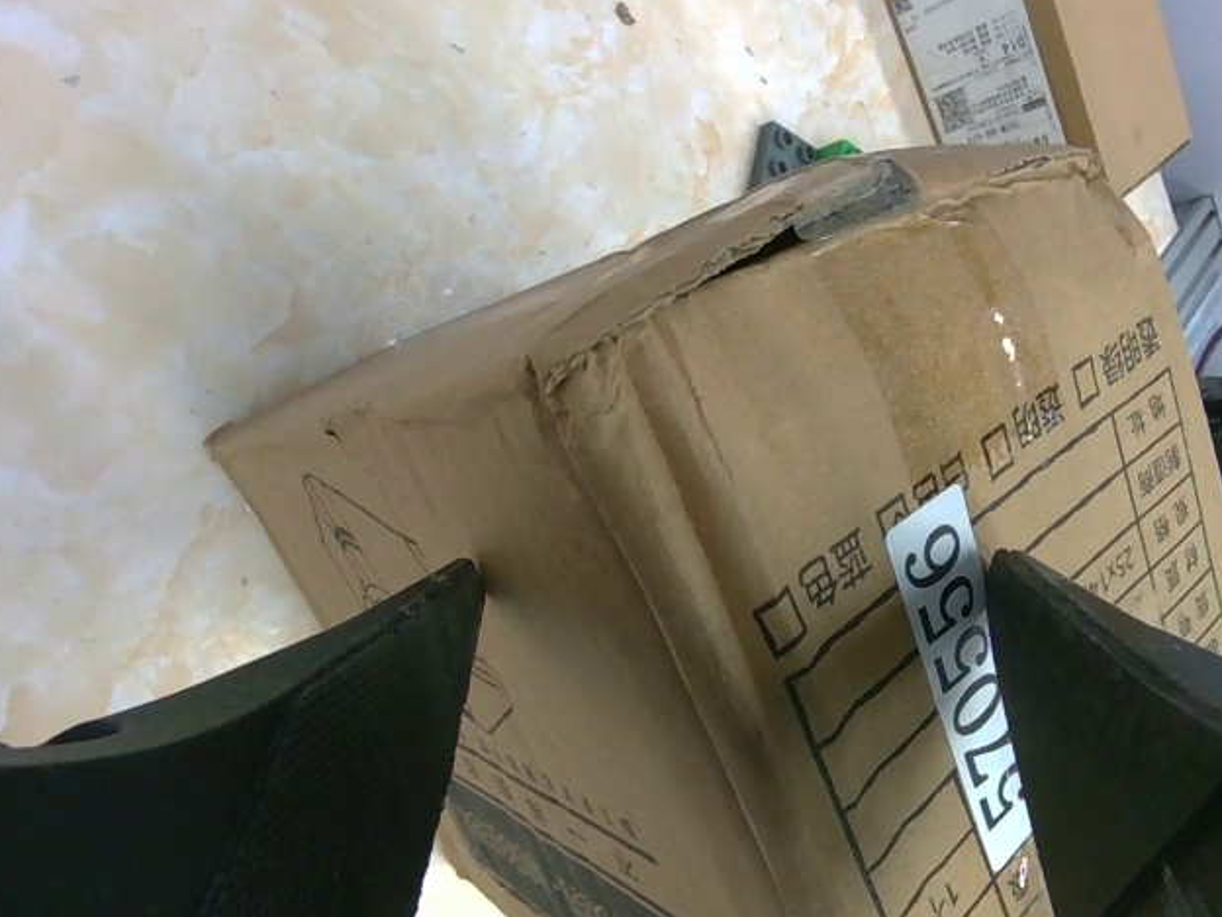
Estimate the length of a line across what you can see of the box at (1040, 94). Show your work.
Physical size ≈ 15.9 cm
Opposite edges: (921, 94), (1179, 94)
Size in pixels = 1179 - 921 = 258 px
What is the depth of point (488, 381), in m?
0.115
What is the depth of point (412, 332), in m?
0.322
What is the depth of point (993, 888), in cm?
15.0
